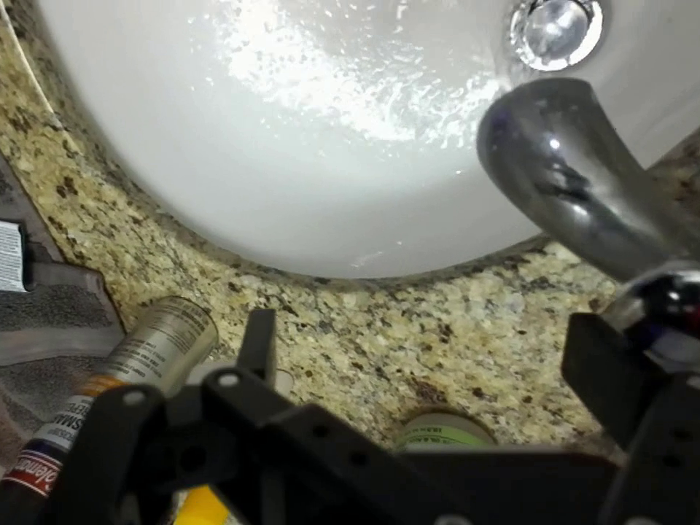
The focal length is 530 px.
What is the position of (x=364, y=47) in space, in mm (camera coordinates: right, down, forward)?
(10, -147, 367)

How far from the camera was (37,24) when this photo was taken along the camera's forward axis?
29.7 cm

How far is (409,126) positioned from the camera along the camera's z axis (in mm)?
382

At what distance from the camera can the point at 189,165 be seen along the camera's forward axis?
13.94 inches

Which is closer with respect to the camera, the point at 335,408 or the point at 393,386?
the point at 393,386

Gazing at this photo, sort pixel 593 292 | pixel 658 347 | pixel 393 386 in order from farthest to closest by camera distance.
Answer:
1. pixel 393 386
2. pixel 593 292
3. pixel 658 347

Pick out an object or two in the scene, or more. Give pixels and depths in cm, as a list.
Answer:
- domed chrome cap (689, 313): 14.5 cm

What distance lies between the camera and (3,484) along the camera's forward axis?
259 mm

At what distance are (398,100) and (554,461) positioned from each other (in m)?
0.319

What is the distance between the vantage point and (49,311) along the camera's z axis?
391mm

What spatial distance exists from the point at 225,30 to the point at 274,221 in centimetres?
13.1

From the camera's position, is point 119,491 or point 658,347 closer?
point 119,491

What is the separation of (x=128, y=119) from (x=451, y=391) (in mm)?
268

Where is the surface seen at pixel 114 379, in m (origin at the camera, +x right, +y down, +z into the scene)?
(-0.139, 0.069, 0.308)

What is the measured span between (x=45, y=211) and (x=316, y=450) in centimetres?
34.6

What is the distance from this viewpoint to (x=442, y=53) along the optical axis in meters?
0.365

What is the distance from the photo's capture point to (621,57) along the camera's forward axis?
337mm

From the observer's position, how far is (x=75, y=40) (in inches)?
12.20
